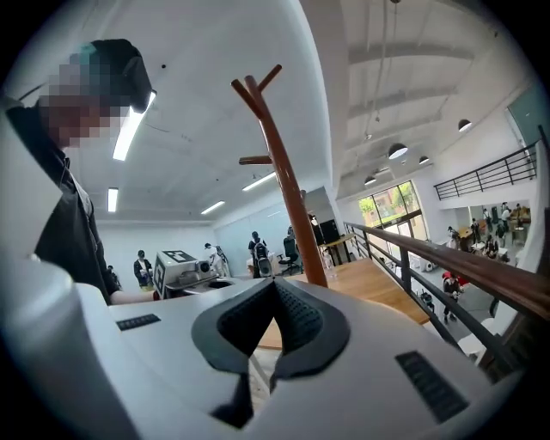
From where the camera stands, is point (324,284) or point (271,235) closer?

Point (324,284).

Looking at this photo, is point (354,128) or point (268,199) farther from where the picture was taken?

Point (268,199).

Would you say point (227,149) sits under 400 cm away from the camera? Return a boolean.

True

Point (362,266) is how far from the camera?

108 cm.

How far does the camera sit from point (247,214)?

457 cm.

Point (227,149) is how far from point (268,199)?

208 cm.

